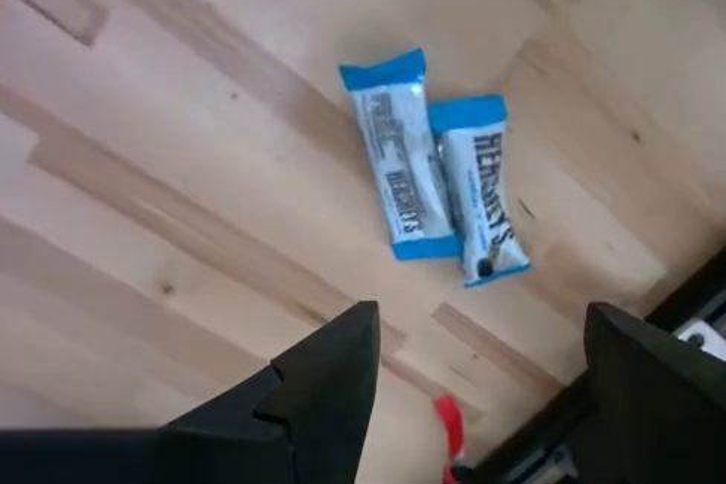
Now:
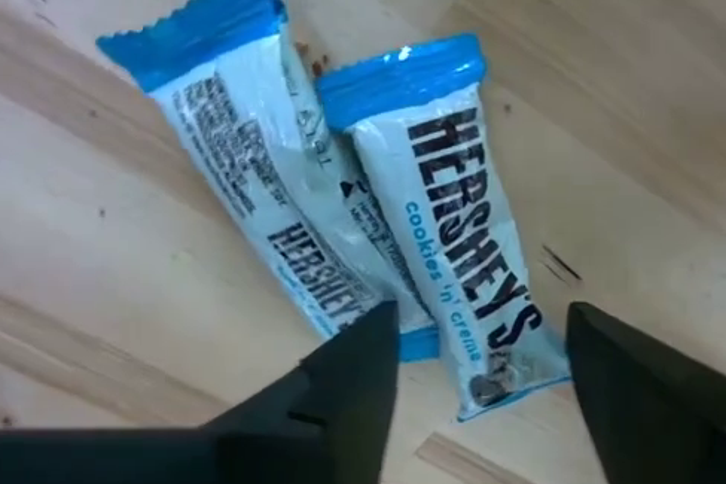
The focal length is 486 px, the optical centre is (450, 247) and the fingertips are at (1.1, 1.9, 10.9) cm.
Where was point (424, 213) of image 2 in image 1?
[475, 177]
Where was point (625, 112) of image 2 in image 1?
[562, 140]
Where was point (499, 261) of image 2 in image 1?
[499, 204]
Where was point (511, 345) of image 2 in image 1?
[500, 245]
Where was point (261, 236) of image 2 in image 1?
[382, 172]
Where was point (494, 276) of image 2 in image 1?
[497, 210]
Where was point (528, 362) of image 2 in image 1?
[505, 255]
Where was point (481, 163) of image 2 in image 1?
[499, 157]
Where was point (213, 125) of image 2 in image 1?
[378, 115]
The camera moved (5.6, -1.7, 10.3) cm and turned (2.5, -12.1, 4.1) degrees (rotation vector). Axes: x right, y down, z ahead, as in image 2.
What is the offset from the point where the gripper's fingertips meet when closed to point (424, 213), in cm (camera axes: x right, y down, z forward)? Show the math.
Match in image 1: (475, 177)
Lens distortion: small
Without the rotation = (475, 177) rotated by (-2.5, 12.1, -4.1) degrees = (576, 191)
Disparity in x = 576 - 424 = 152 px
Pixels from centre = 576 - 450 = 126 px
Depth = (focal length · move right - pixels from centre · move ahead) / disparity = (486 · 5.6 - 126 · 10.3) / 152 = (2721.6 - 1297.8) / 152 = 1423.8 / 152 = 9.4 cm
Right of the camera = (x - centre x) · depth / focal length = (424 - 450) · 9.4 / 486 = -0.5 cm
Down from the camera = (y - centre y) · depth / focal length = (213 - 247) · 9.4 / 486 = -0.7 cm
From the fingertips = (right, down, depth) - fingertips = (-0.5, -0.7, 9.4) - (1.1, 1.9, 10.9) = (-1.6, -2.6, -1.5) cm
Between the fingers? no
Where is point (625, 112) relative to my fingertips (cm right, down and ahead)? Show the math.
Match in image 1: (562, 140)
Lens distortion: small
Without the rotation = (562, 140) rotated by (-2.5, 12.1, -4.1) degrees = (668, 143)
Disparity in x = 668 - 625 = 43 px
Pixels from centre = 668 - 450 = 218 px
Depth = (focal length · move right - pixels from centre · move ahead) / disparity = (486 · 5.6 - 218 · 10.3) / 43 = (2721.6 - 2245.4) / 43 = 476.2 / 43 = 11.1 cm
Right of the camera = (x - centre x) · depth / focal length = (625 - 450) · 11.1 / 486 = 4.0 cm
Down from the camera = (y - centre y) · depth / focal length = (112 - 247) · 11.1 / 486 = -3.1 cm
From the fingertips = (right, down, depth) - fingertips = (4.0, -3.1, 11.1) - (1.1, 1.9, 10.9) = (2.9, -5.0, 0.2) cm
Between the fingers? no
